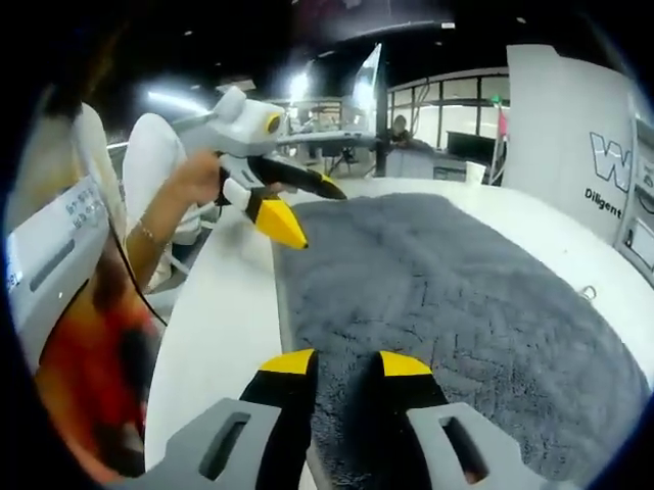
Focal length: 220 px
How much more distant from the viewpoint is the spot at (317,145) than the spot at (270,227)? 338mm
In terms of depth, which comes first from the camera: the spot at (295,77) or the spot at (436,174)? The spot at (436,174)
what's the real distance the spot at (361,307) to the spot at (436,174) 2333mm
